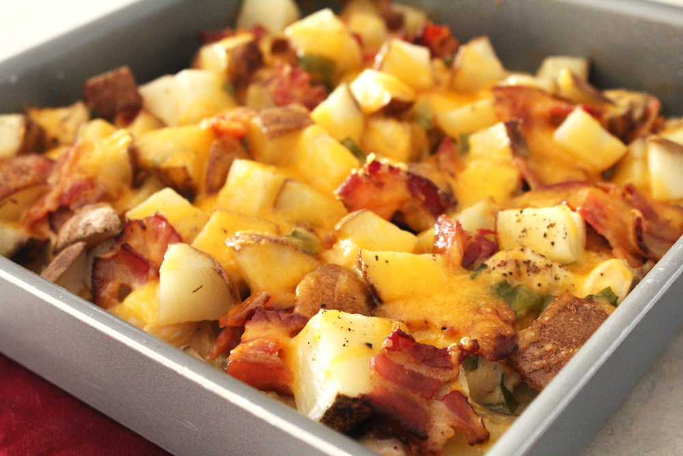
<question>The potato cube with skin @ [335, 365]: how wide? Measure in centimeters. Just the number.</question>
<answer>2.5</answer>
<question>I'm curious how long the crispy bacon piece @ [395, 195] is. Measure in centimeters. Just the number.</question>
<answer>3.2</answer>
